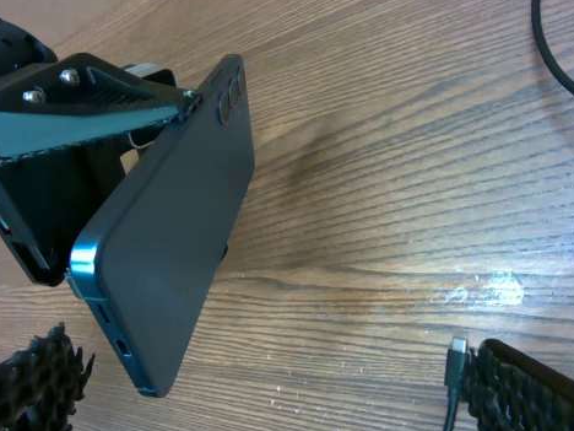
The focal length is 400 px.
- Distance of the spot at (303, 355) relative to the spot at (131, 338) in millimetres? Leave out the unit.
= 186
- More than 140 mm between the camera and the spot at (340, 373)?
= Yes.
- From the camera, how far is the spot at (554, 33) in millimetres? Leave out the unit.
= 238
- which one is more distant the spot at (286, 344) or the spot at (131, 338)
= spot at (286, 344)
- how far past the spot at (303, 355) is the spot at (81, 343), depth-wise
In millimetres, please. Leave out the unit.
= 139
